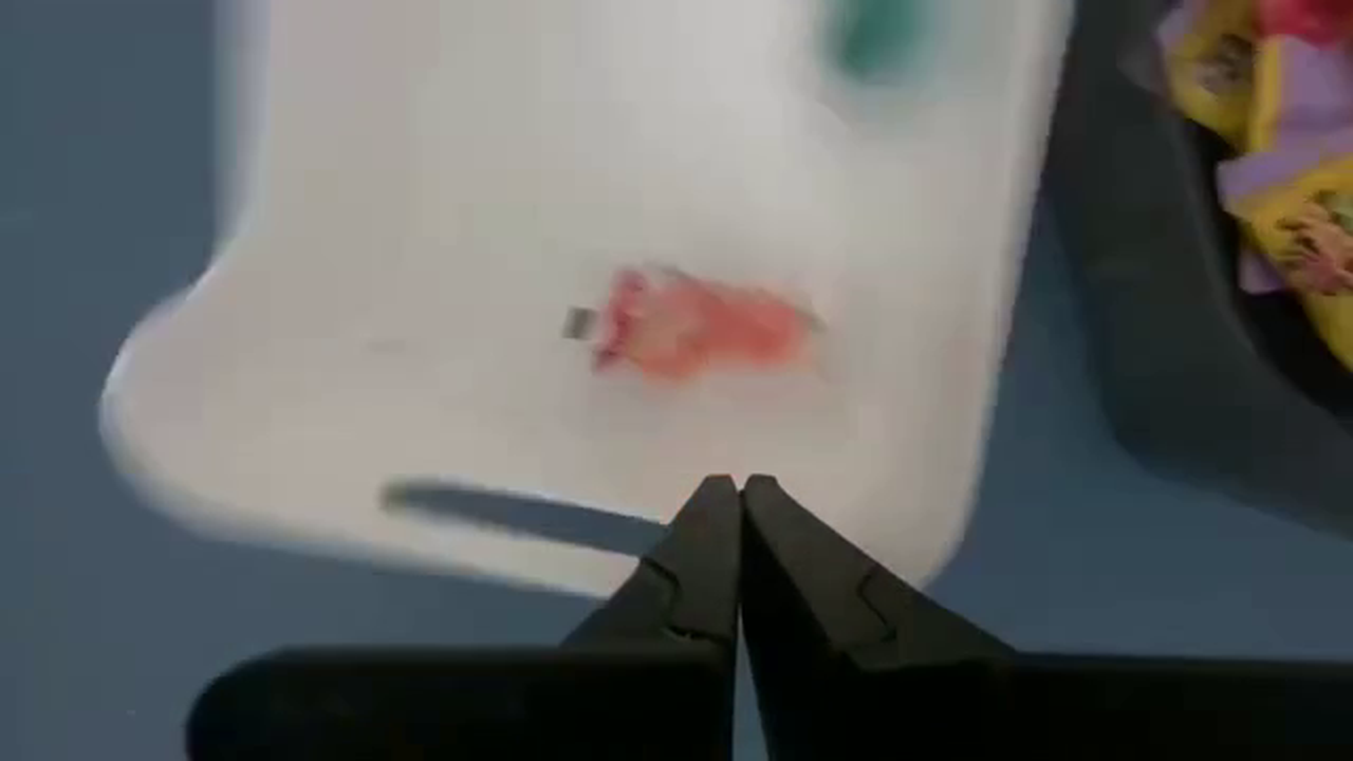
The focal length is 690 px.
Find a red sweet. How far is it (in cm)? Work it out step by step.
Position in the image: (688, 324)
Edges: (601, 312), (805, 351)
Size in pixels = √((805 - 601)² + (351 - 312)²) = 208 px
Real size ≈ 5.4 cm
Distance = focal length · real size / size in pixels = 690 · 5.4 / 208 = 17.9 cm
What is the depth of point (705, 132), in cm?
18.1
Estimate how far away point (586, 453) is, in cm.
18.0
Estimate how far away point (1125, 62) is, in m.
0.167
